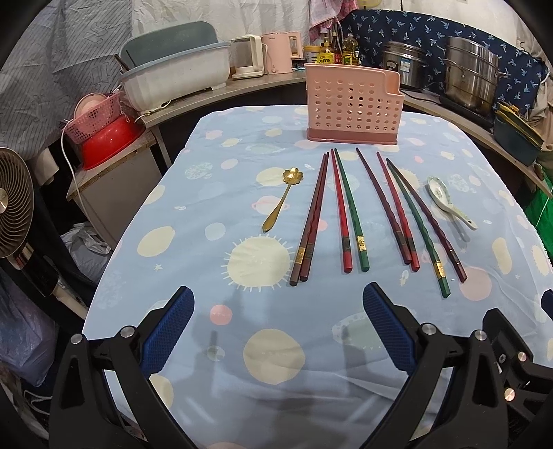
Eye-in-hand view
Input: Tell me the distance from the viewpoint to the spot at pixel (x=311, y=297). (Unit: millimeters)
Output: 176
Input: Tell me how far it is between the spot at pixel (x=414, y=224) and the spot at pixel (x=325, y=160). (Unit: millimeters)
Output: 169
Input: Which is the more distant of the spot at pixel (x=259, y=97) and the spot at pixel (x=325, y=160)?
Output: spot at pixel (x=259, y=97)
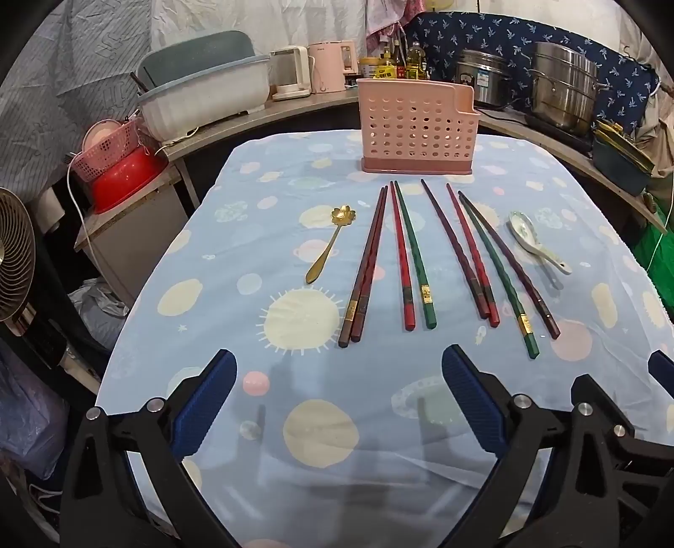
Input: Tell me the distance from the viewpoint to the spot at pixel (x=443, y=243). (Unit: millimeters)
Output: 256
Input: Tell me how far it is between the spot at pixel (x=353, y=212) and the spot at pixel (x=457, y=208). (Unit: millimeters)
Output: 133
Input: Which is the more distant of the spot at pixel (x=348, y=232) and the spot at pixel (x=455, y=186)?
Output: spot at pixel (x=455, y=186)
